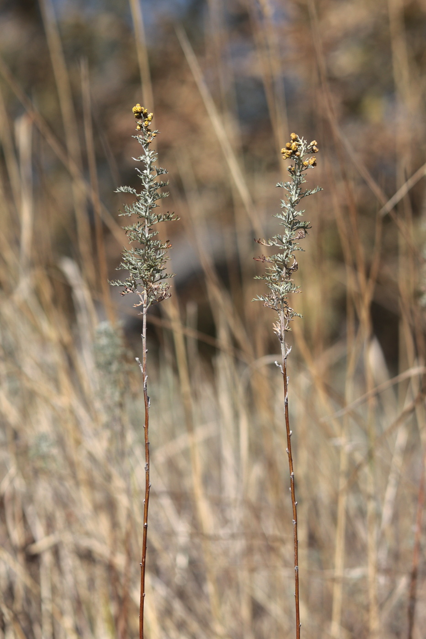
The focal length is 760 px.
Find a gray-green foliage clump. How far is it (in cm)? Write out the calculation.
Location: (143, 228)
Endpoints: (146, 110), (146, 307)
Span in pixels = 307 - 110 = 197 px
Physical span: about 10.7 cm
Distance from the camera = focal length * physical span / span in pixels = 760 * 10.7 / 197 = 41.3 cm
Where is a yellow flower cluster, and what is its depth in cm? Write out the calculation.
Location: (297, 149)
Endpoints: (285, 145), (316, 159)
Span in pixels = sqrt((316 - 285)^2 + (159 - 145)^2) = 34 px
Physical span: about 1.8 cm
Distance from the camera = focal length * physical span / span in pixels = 760 * 1.8 / 34 = 40.2 cm
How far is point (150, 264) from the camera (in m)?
0.409
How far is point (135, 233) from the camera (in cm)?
41.9
